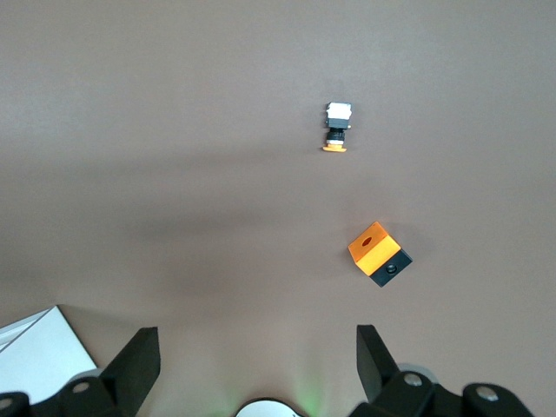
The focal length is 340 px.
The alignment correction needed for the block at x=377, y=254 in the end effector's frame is 17.2 centimeters to the right and 5.6 centimeters down.
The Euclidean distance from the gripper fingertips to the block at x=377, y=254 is 41.6 centimeters.
